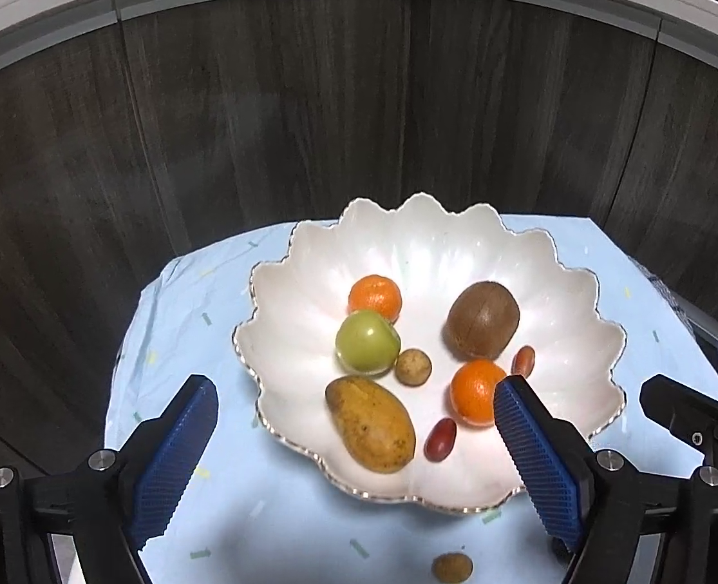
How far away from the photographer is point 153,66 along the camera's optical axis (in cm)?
32.5

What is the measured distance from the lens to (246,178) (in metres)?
0.50

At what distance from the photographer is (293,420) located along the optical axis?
236 millimetres

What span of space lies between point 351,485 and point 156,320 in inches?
9.77

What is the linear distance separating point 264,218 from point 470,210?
1.033 feet

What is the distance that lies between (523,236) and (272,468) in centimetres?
28.8

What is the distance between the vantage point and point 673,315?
0.33m

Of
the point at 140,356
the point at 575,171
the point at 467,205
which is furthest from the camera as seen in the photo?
the point at 467,205

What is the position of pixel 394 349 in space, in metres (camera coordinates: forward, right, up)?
(0.283, 0.026, -0.042)

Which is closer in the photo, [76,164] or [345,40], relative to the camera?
[76,164]

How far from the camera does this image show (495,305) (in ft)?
0.94

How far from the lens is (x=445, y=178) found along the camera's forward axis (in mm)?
656

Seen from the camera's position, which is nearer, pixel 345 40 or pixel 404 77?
pixel 345 40

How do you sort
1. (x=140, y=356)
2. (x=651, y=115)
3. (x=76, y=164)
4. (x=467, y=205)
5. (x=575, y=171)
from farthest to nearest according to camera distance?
(x=467, y=205) > (x=575, y=171) > (x=651, y=115) > (x=76, y=164) > (x=140, y=356)

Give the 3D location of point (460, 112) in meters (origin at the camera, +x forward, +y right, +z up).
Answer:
(0.564, 0.161, 0.281)

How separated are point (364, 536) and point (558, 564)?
133mm

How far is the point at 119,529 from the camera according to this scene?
5.3 cm

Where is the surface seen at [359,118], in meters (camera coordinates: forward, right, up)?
(0.581, 0.001, 0.273)

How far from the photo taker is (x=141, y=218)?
1.363 feet

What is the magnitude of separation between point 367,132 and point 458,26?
23.0cm

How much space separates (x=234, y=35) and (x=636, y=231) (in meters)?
0.57

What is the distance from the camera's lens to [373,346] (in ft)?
0.90
